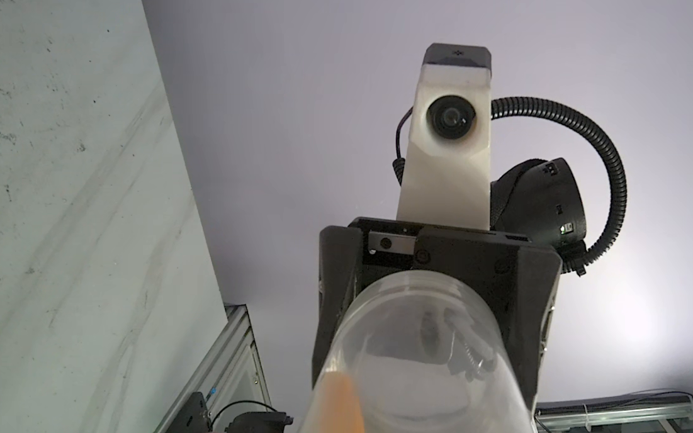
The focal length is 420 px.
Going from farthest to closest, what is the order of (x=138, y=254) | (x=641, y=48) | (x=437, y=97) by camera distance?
(x=641, y=48) → (x=138, y=254) → (x=437, y=97)

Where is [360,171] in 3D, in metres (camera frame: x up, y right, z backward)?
(0.066, 0.029, -0.718)

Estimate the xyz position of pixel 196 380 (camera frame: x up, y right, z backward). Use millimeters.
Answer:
(-219, -206, -620)

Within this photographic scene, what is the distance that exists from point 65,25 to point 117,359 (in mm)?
318

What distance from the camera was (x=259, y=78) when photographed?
2.289 ft

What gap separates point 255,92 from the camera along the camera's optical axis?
0.70m

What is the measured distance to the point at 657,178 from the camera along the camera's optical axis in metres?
0.65

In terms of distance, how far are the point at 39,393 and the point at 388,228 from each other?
0.35 meters

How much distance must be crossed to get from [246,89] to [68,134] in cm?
28.4

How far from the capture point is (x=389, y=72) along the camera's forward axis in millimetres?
668

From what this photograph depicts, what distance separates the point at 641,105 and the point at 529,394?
671 mm

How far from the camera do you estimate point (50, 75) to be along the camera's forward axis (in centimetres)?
45.9

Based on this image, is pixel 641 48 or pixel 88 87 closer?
pixel 88 87

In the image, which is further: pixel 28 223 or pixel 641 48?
pixel 641 48

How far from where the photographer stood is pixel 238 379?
75.0 cm

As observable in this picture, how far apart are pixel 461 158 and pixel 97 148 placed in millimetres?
439

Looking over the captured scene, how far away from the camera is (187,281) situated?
64.4 cm

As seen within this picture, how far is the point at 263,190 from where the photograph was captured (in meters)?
0.75

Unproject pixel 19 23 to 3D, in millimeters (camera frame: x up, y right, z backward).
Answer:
(151, -274, -435)

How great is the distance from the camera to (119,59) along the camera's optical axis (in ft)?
1.86

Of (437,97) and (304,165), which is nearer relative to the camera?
(437,97)

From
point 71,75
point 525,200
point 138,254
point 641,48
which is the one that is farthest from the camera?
point 641,48

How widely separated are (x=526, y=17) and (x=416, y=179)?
533mm
